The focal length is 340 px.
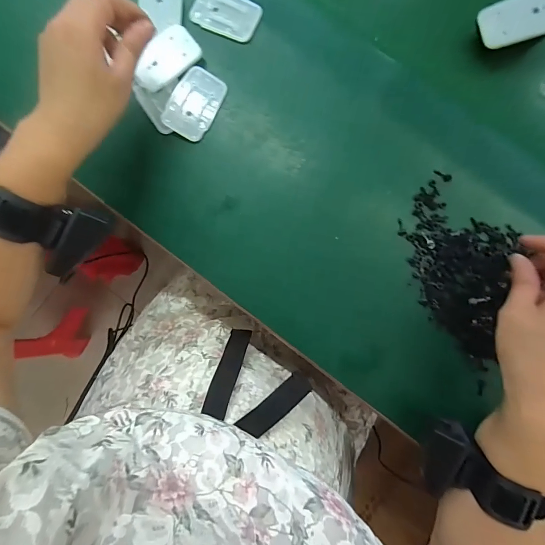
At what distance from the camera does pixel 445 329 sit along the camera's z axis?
33.1 cm

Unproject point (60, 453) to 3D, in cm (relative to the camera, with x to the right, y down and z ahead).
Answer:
(-10.9, 9.3, 18.0)

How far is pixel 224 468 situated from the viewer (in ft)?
0.77

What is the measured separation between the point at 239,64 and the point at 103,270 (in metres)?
0.69

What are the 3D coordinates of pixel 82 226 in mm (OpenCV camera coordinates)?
(-158, -39, 282)

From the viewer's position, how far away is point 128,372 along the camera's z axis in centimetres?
39.7

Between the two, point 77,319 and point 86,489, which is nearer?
point 86,489

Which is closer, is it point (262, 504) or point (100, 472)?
point (100, 472)

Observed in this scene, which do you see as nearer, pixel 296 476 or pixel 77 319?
pixel 296 476

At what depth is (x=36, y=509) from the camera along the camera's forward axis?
5.97 inches

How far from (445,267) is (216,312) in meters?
0.28

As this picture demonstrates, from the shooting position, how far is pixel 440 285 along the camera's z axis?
0.33 meters

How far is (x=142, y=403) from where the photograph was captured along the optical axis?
1.136 ft

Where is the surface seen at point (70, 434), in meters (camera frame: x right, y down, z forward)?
(-0.120, 0.096, 0.207)

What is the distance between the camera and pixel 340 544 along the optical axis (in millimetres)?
226

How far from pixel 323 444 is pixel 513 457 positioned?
0.563ft

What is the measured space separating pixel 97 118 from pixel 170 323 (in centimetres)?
26.6

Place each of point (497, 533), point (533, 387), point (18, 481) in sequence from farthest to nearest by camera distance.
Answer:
point (497, 533) > point (533, 387) > point (18, 481)

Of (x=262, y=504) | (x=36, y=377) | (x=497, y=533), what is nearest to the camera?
(x=262, y=504)

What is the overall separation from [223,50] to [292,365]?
1.207ft

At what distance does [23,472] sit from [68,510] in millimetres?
27

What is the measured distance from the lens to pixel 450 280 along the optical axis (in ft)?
1.09

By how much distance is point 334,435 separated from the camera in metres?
0.40
